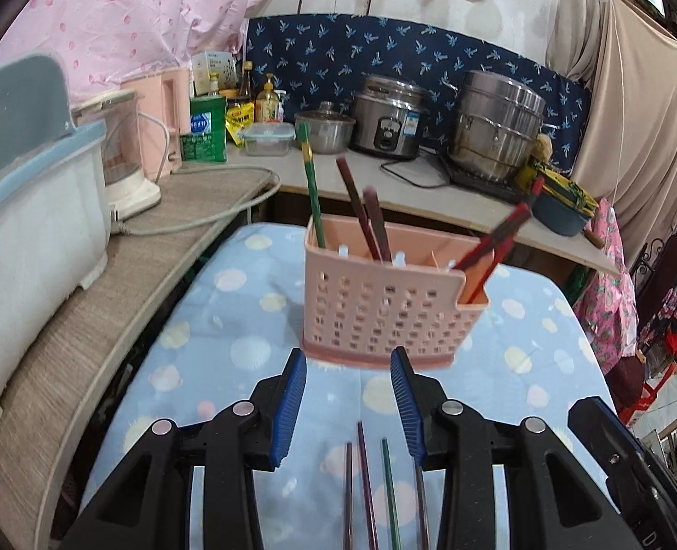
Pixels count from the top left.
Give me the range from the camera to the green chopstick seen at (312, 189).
Looks like 25.3 centimeters.
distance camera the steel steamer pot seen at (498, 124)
Depth: 59.6 centimeters.
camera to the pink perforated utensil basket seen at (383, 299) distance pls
That's 24.3 centimeters.
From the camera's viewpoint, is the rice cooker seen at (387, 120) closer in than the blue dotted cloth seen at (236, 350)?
No.
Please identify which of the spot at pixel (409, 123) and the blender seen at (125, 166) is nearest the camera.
The blender seen at (125, 166), it seems.
